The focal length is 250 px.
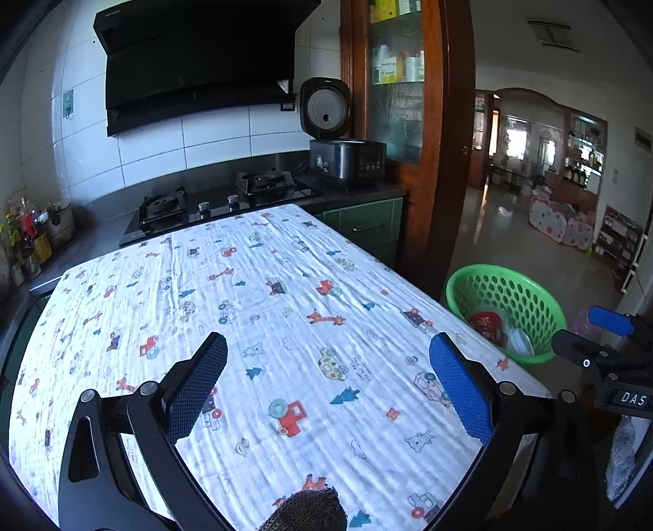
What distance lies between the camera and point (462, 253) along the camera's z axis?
2.059 metres

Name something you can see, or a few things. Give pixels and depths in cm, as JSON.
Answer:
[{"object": "cloth-covered table", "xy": [245, 294], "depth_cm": 37.3}, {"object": "green perforated basket", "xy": [506, 280], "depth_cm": 45.3}, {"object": "gas hob", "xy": [220, 200], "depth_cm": 86.5}, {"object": "rice cooker", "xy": [347, 159], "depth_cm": 86.8}]

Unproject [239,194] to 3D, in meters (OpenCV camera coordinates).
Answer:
(-0.351, -0.273, 0.927)

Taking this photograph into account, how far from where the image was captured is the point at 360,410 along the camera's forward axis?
21.5 cm

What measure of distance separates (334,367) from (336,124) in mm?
1091

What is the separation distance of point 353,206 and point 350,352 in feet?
2.280

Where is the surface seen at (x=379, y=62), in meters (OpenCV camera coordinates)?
(0.249, -0.986, 0.930)

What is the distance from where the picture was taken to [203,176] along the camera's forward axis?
101.8 cm

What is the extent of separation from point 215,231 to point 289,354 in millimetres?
437

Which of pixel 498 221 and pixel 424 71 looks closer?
pixel 424 71

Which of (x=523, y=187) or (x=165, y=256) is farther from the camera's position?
(x=523, y=187)

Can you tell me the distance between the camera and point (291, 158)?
1.207 metres

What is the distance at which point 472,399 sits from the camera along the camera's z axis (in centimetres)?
6.7

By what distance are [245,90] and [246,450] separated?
1226 mm

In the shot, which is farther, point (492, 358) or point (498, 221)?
point (498, 221)

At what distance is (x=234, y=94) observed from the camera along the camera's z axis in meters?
0.879

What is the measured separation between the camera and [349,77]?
1.067m

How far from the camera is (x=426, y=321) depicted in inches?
12.58
